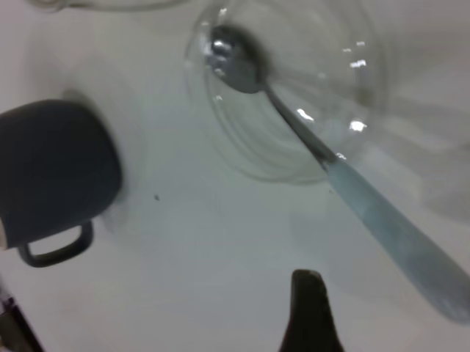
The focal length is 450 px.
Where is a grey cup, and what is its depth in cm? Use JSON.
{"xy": [55, 176], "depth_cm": 28.4}
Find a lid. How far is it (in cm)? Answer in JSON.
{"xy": [287, 88], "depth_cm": 19.1}
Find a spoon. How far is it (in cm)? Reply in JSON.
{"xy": [323, 154], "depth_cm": 19.2}
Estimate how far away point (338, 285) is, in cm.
21.6
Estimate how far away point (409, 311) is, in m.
0.19
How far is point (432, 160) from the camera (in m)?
0.16
